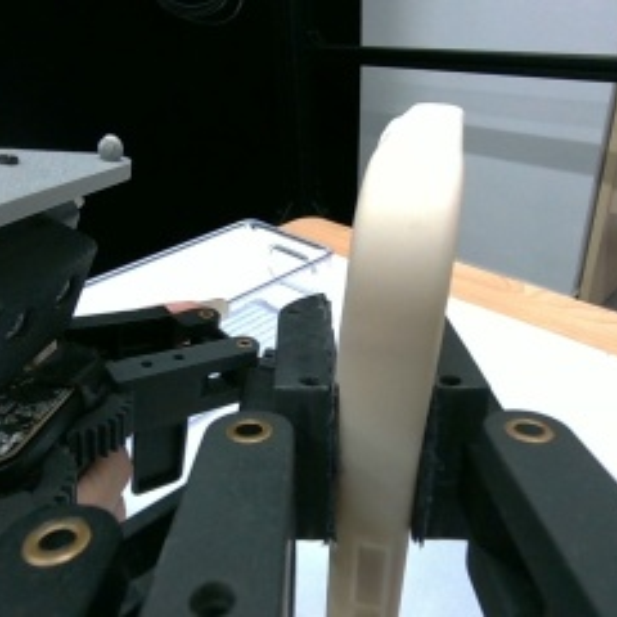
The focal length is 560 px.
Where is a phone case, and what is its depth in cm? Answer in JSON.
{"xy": [397, 320], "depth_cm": 7.3}
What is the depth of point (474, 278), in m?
0.54
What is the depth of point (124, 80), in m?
1.29
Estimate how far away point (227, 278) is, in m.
0.53
